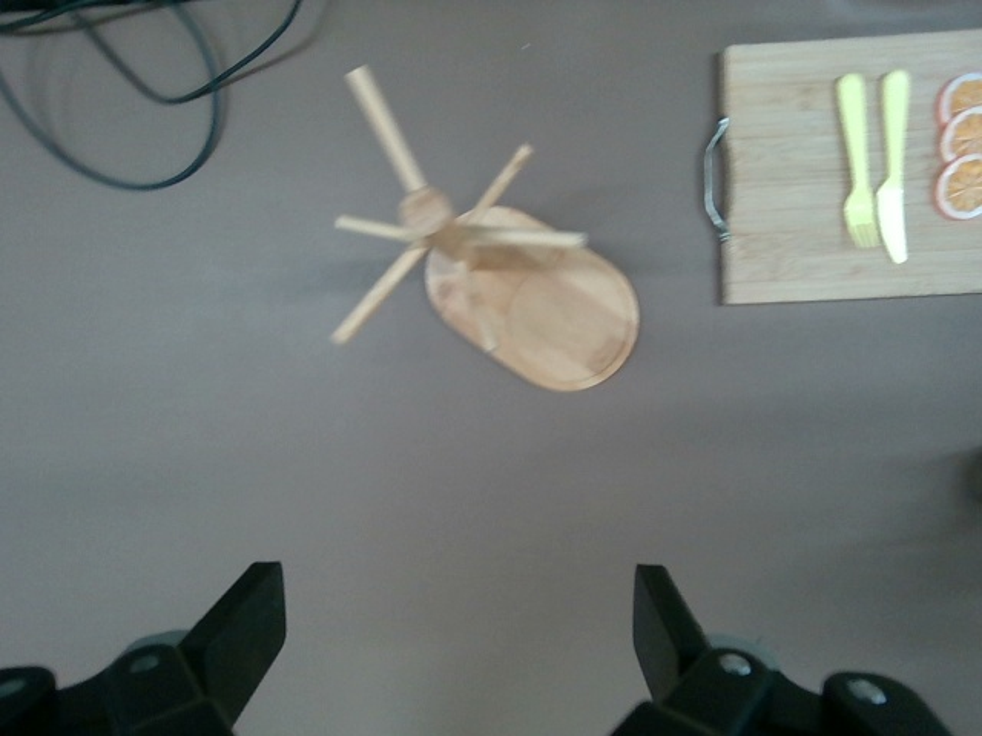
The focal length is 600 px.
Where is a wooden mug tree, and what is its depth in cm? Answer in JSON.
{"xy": [523, 287], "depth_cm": 58.2}
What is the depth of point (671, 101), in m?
0.567
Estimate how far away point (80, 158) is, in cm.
58.8
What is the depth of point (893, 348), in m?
0.585
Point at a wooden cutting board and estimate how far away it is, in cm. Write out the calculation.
Location: (789, 252)
Endpoints: (851, 39), (851, 298)
Span in the image = 298 - 39 = 259 px
Actual span ~ 23.7 cm
Distance = focal length * actual span / span in the image = 600 * 23.7 / 259 = 54.9 cm
